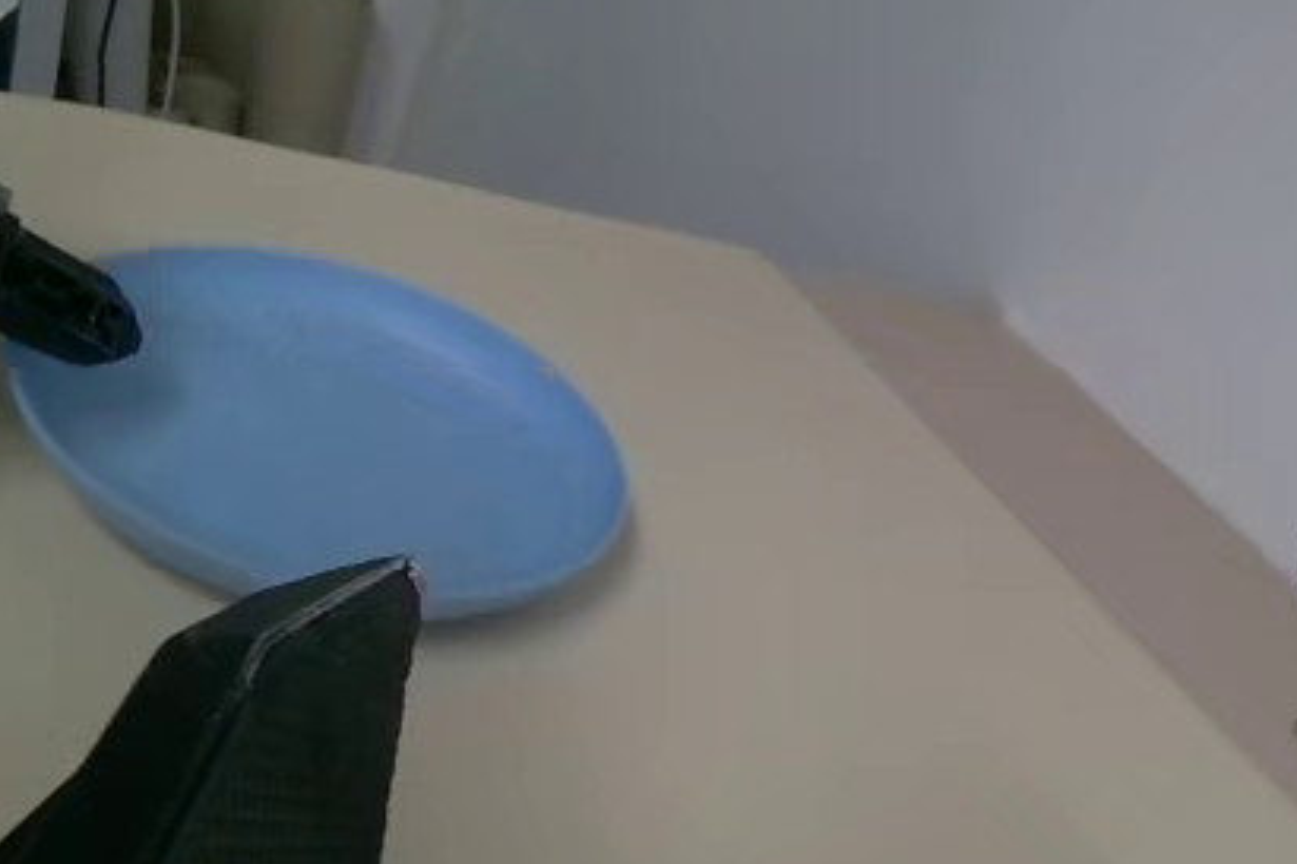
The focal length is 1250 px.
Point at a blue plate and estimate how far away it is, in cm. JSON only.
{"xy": [317, 416], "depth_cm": 40.5}
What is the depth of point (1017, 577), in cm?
52.5
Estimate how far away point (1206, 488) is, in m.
0.72
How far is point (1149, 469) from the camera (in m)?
0.71
